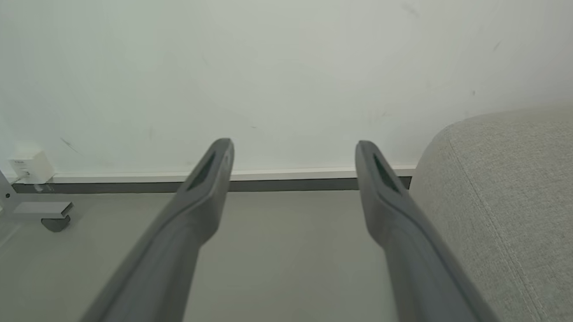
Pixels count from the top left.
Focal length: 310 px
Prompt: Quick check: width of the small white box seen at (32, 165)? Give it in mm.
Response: 94mm

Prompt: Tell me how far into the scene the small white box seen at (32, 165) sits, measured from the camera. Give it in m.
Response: 0.861m

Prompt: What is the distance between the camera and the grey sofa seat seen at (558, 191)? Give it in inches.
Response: 10.8in

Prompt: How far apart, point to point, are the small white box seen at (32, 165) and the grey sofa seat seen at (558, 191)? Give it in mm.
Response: 1145mm

